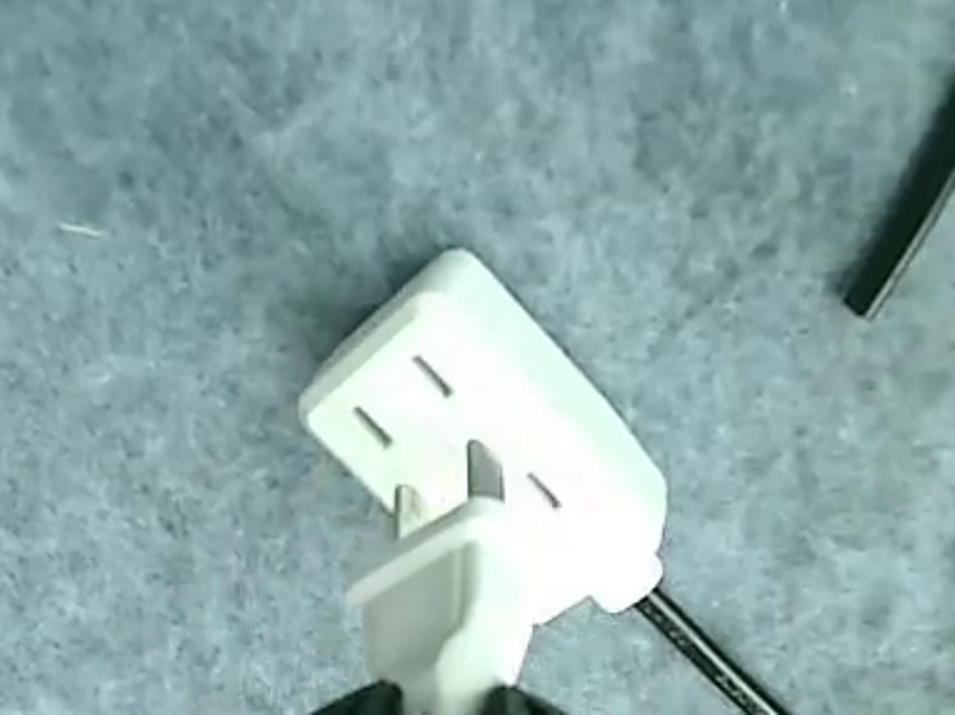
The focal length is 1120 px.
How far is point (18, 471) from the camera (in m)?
0.186
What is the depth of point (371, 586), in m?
0.141
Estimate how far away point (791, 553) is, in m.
0.172
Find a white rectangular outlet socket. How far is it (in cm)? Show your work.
Location: (451, 368)
Edges: (369, 321), (642, 593)
Apparent size = sqrt((642 - 369)^2 + (593 - 321)^2) = 385 px
Real size ≈ 5.4 cm
Distance = focal length * real size / apparent size = 1120 * 5.4 / 385 = 15.7 cm
